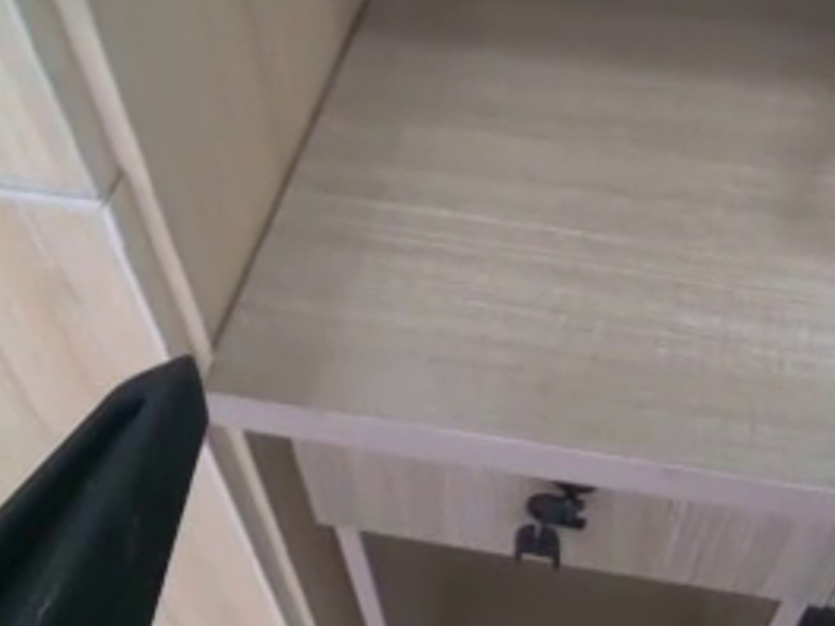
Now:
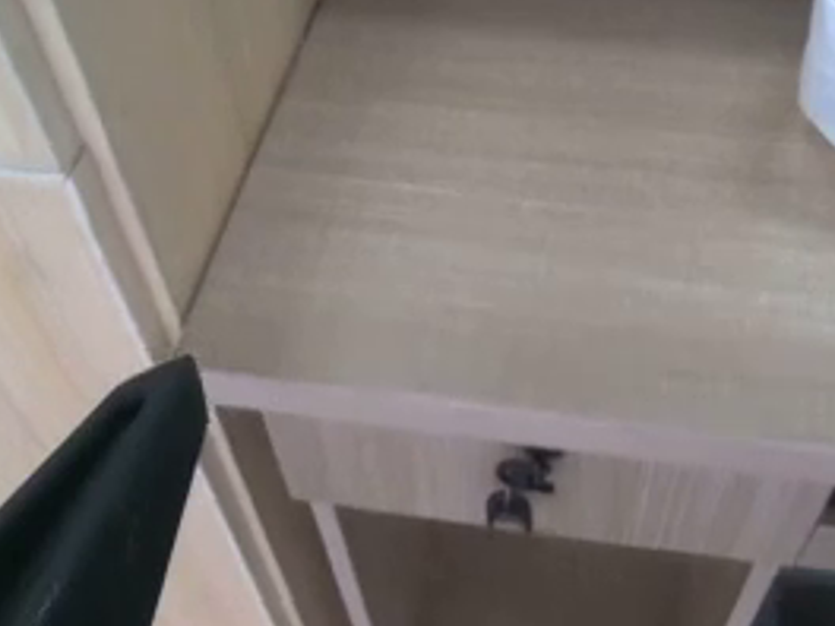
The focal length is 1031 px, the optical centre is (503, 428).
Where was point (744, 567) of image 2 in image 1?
[772, 606]
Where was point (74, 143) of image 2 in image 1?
[112, 171]
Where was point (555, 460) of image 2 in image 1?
[586, 496]
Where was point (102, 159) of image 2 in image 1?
[139, 186]
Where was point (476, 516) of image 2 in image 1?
[503, 548]
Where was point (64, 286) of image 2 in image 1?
[96, 309]
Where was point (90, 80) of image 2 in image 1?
[128, 107]
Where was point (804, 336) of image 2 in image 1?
out of view
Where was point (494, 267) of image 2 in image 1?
[529, 297]
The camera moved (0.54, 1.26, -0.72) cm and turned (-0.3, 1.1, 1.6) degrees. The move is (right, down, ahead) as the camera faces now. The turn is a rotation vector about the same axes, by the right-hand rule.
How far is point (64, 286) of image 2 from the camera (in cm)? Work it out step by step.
Match in image 1: (96, 309)
Lens distortion: small
Corrected for the turn = (96, 309) rotated by (0.3, -1.1, -1.6) degrees = (69, 314)
Shift in y = 314 − 286 = 28 px
Pixels from centre = 314 − 428 = -114 px
Depth = (focal length × move down − pixels from centre × move ahead) / shift = (1031 × 1.26 − (-114) × (-0.72)) / 28 = (1299.06 − 82.08) / 28 = 1216.98 / 28 = 43.5 cm
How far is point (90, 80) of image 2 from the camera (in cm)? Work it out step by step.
Match in image 1: (128, 107)
Lens distortion: small
Corrected for the turn = (128, 107) rotated by (0.3, -1.1, -1.6) degrees = (96, 110)
Shift in y = 110 − 80 = 30 px
Pixels from centre = 110 − 428 = -318 px
Depth = (focal length × move down − pixels from centre × move ahead) / shift = (1031 × 1.26 − (-318) × (-0.72)) / 30 = (1299.06 − 228.96) / 30 = 1070.1 / 30 = 35.7 cm
